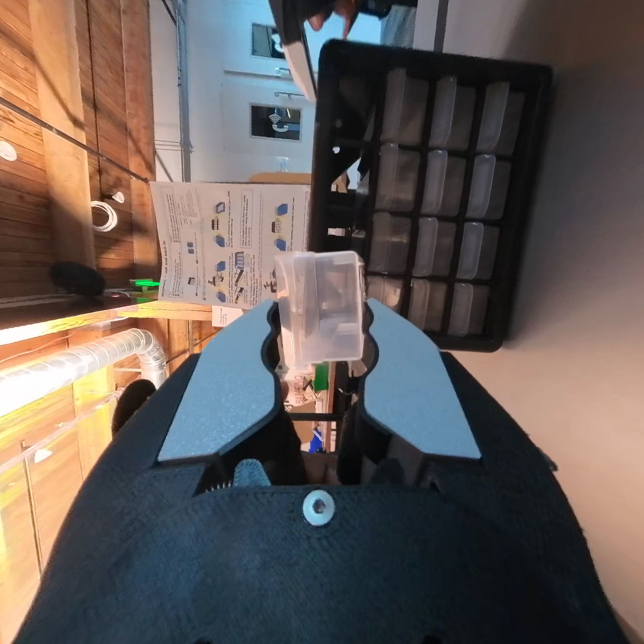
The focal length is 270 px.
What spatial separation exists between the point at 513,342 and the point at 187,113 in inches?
218.23

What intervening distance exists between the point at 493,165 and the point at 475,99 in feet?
0.213

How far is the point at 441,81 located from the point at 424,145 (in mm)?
52

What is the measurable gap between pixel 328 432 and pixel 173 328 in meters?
3.759

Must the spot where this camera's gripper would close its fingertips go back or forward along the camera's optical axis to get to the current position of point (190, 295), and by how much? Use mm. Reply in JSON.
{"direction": "forward", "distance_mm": 535}

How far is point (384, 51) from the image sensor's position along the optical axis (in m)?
0.228

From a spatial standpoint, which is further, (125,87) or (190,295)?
(125,87)

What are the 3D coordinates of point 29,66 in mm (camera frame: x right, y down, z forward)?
(-2581, -2253, 2380)

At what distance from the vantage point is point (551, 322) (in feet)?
0.769

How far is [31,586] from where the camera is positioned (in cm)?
264.7

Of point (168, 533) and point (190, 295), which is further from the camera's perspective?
point (190, 295)

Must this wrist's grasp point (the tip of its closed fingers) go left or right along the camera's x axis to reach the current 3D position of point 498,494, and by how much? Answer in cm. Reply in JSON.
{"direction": "right", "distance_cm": 3.6}

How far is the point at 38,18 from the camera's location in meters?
2.368

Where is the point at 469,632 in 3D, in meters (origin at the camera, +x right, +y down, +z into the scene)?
(0.020, 0.042, 0.037)

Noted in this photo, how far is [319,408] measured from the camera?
225.9 centimetres

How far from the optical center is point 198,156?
4.359 metres

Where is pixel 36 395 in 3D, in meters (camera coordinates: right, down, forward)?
(-1.869, 0.480, 1.770)

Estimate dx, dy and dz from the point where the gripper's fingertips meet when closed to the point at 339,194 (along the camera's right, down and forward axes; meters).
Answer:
(0.018, -0.115, 0.119)

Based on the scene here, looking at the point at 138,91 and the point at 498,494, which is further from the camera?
the point at 138,91

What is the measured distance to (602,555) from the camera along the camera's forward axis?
0.185 m

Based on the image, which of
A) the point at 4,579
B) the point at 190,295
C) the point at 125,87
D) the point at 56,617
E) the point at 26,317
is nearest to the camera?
the point at 56,617

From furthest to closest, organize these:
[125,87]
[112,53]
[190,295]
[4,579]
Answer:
[125,87] > [112,53] > [4,579] > [190,295]

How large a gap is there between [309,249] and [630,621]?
0.339m

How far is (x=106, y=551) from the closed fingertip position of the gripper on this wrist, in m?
0.115

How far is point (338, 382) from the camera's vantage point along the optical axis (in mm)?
1978

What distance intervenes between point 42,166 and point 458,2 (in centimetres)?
367.7

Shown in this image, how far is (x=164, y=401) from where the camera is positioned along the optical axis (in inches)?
2.96
